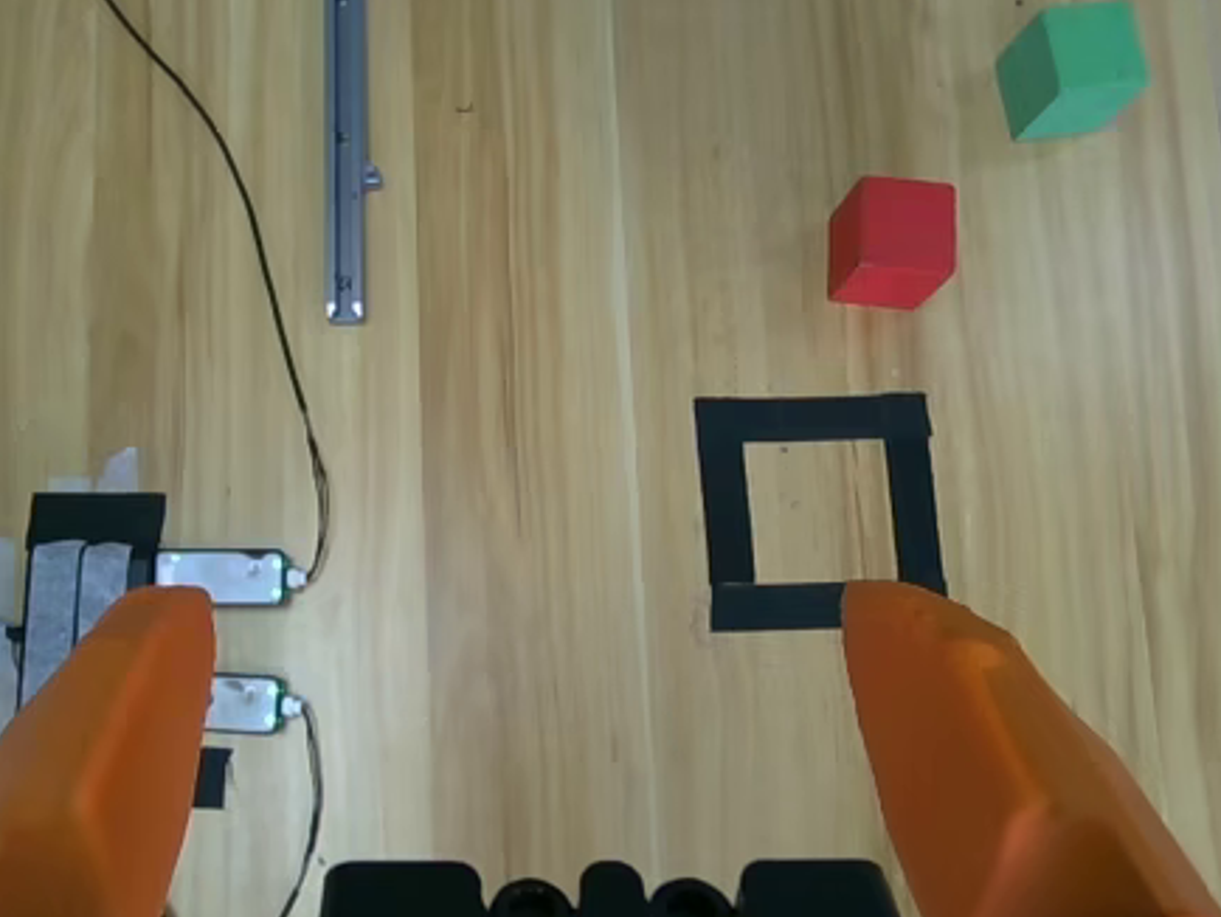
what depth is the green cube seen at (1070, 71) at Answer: Looks like 46.3 cm.
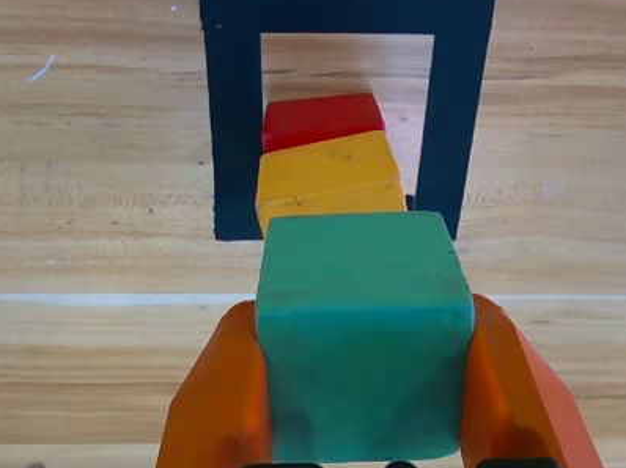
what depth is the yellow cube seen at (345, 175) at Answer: Looks like 17.1 cm.
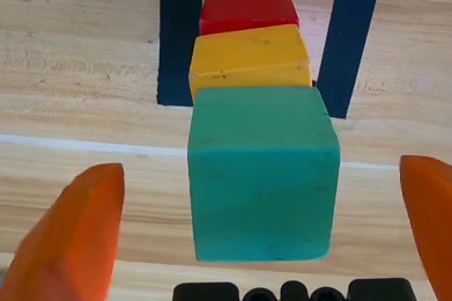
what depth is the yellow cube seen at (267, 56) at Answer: Looks like 15.4 cm.
